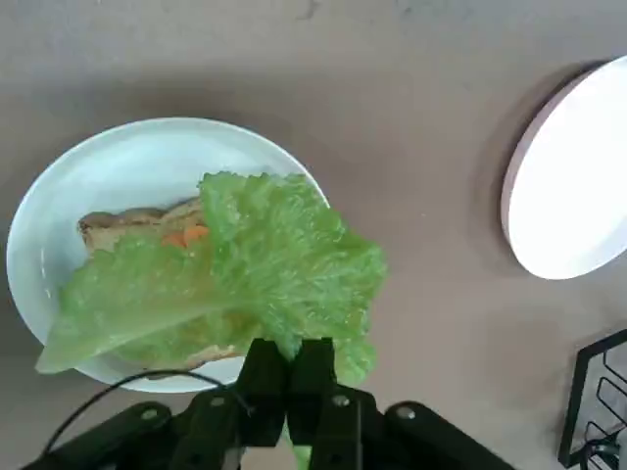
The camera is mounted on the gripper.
Give me the range from the camera to the spot at (382, 311).
Answer:
316 millimetres
Check: the spot at (36, 374) nearer than 110 millimetres to camera?
Answer:
no
Can you estimate how far the spot at (36, 374) is from the spot at (302, 407)?
Answer:
231 millimetres
